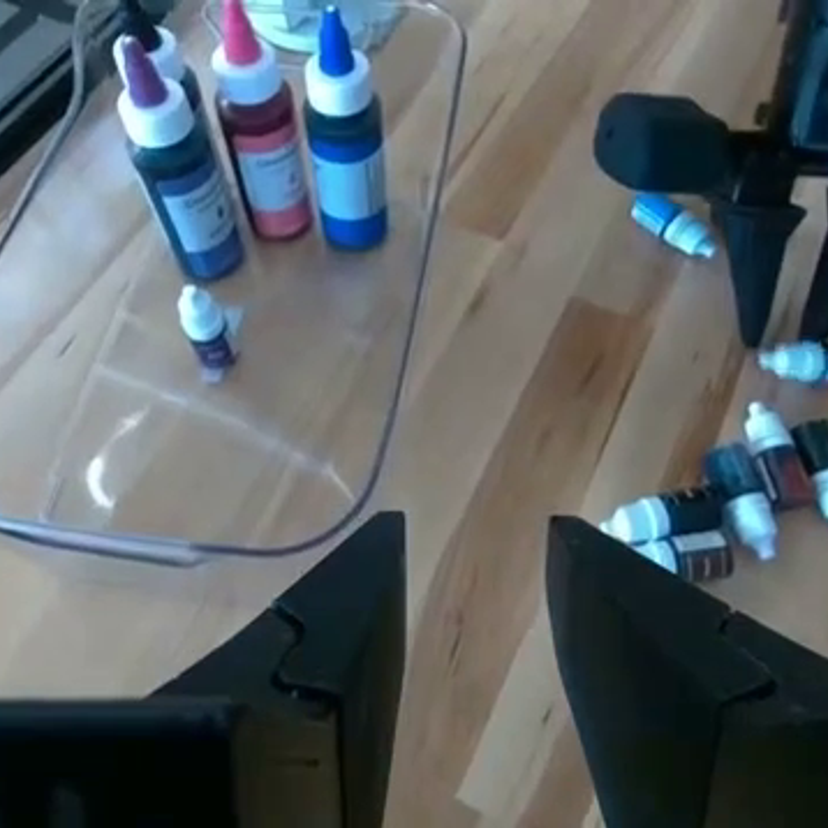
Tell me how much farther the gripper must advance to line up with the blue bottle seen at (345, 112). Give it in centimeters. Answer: about 24.7 cm
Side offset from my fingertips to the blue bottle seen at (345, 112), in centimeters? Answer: left by 4.2 cm
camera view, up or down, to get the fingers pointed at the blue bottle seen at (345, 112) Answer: up
